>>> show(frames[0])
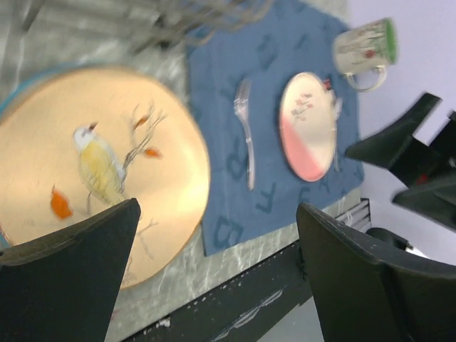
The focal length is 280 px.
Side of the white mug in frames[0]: right.
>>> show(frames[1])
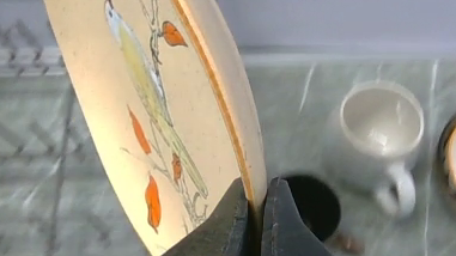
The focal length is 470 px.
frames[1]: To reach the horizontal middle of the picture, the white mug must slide left.
